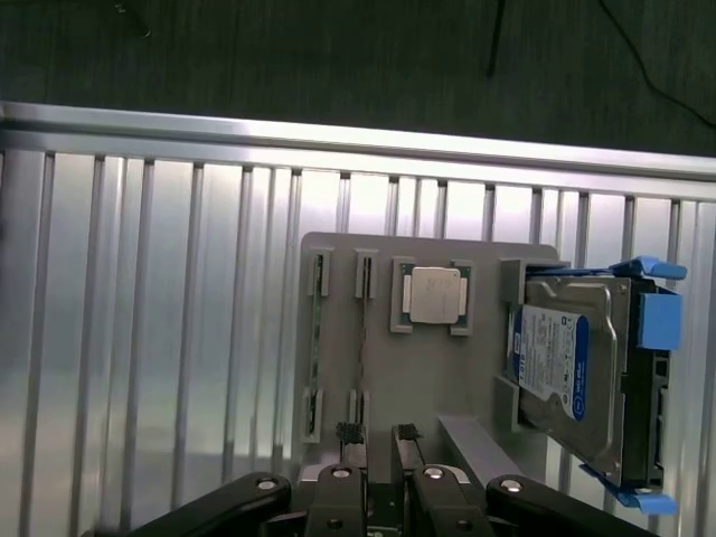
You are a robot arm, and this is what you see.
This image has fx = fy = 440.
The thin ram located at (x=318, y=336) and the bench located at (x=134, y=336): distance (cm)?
About 14.9 cm
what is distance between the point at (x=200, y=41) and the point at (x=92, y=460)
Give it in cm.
About 116.3 cm
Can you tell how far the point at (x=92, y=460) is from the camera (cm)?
About 35.0 cm
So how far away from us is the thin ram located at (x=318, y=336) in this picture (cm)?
About 34.4 cm
